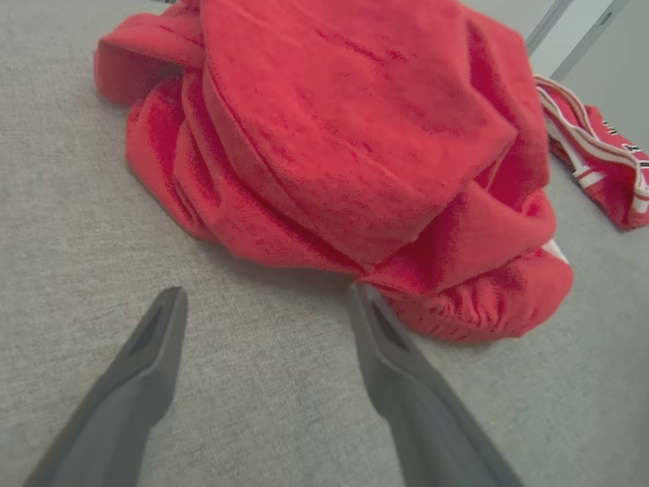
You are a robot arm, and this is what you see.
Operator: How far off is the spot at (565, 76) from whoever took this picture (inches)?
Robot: Approximately 43.6 in.
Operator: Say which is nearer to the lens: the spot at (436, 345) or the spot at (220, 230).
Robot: The spot at (220, 230), it seems.
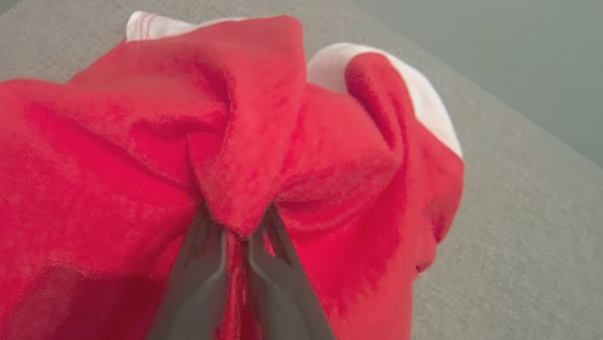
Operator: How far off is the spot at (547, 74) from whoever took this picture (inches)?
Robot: Approximately 22.8 in.
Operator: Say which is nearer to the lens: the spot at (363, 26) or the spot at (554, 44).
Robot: The spot at (363, 26), it seems.
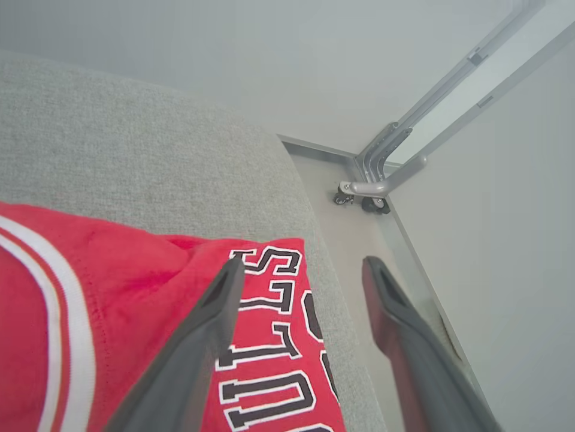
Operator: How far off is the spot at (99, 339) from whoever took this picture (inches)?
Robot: Approximately 5.4 in.
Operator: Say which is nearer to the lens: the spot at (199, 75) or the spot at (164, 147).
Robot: The spot at (164, 147), it seems.
